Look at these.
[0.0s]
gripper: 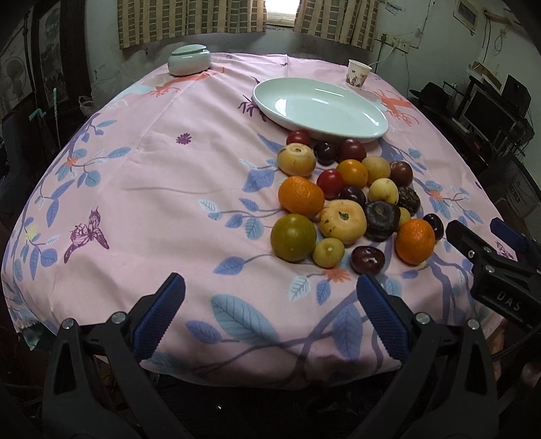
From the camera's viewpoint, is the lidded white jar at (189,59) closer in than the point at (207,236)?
No

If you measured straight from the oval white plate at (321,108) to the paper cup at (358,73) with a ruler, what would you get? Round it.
0.26 m

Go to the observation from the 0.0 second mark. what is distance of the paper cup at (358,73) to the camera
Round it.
0.45 m

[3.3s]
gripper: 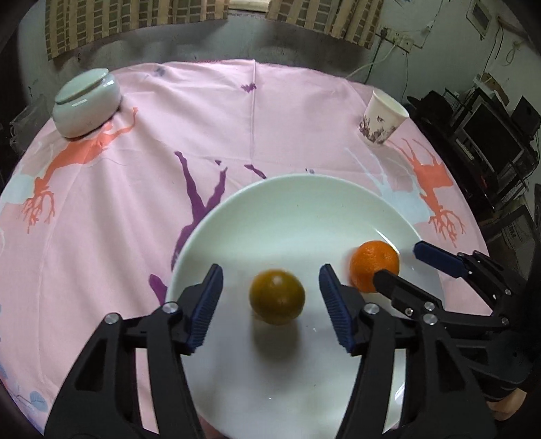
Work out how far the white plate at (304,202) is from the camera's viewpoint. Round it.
0.20 m

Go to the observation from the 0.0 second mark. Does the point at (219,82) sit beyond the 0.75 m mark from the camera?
No

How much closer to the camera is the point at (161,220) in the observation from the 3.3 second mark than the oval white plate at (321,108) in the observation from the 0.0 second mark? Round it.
0.18 m

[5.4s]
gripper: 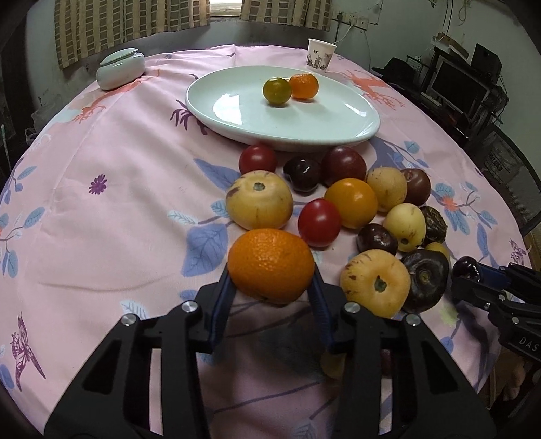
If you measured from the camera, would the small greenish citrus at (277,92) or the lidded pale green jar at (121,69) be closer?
The small greenish citrus

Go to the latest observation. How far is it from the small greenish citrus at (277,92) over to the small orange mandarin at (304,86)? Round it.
0.05 m

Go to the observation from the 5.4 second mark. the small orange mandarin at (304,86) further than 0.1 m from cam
Yes

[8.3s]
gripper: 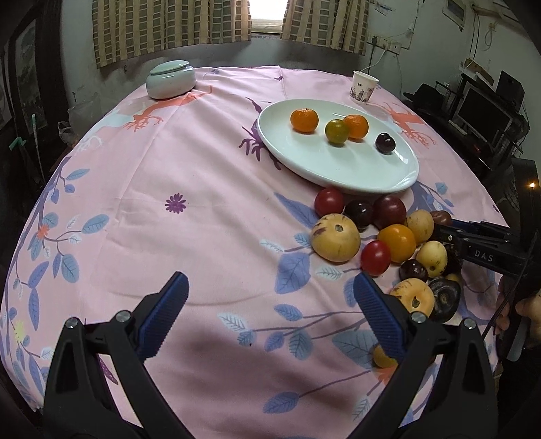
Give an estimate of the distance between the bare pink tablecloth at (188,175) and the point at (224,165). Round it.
0.05 m

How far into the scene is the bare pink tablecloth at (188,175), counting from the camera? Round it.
0.24 m

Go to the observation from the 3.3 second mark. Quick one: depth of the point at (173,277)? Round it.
0.13 m

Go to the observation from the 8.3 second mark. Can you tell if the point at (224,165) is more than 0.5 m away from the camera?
No

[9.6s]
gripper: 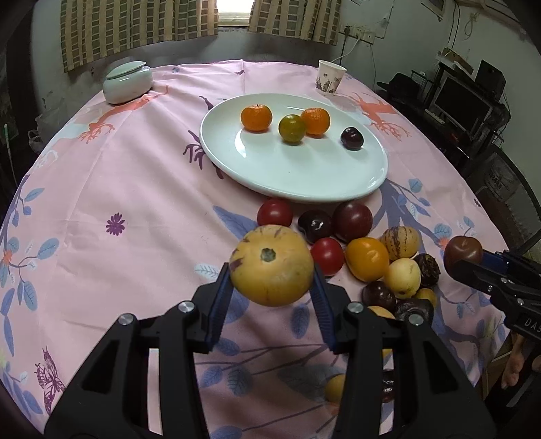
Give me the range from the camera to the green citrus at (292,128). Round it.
0.25 m

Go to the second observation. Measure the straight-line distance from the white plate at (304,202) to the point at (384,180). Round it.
0.16 m

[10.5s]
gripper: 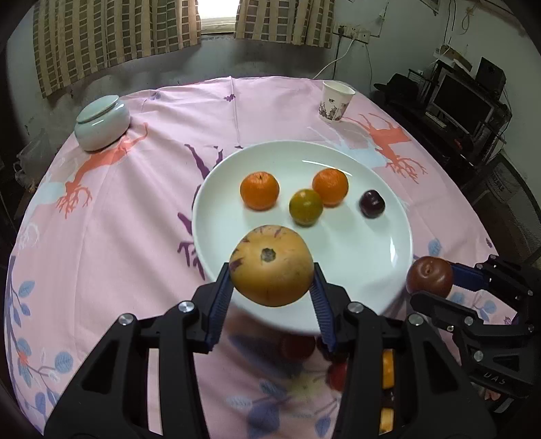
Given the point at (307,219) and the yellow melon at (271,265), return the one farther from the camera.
The point at (307,219)

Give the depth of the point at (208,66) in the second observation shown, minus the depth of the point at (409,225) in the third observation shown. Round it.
0.23 m

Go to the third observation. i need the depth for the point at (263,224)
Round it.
0.13 m

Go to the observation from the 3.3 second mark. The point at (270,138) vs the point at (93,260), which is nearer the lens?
The point at (93,260)

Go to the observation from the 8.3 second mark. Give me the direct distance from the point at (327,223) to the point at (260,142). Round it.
0.16 m

